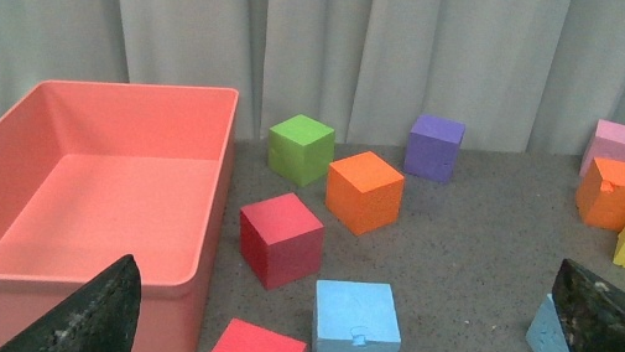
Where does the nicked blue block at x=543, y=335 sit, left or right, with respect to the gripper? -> right
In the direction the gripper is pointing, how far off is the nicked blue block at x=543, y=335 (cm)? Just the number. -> 21.5
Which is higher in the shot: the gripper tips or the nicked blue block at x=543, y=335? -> the gripper tips
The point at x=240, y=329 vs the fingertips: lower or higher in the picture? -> lower
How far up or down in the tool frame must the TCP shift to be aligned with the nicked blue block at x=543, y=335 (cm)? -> 25.0 down
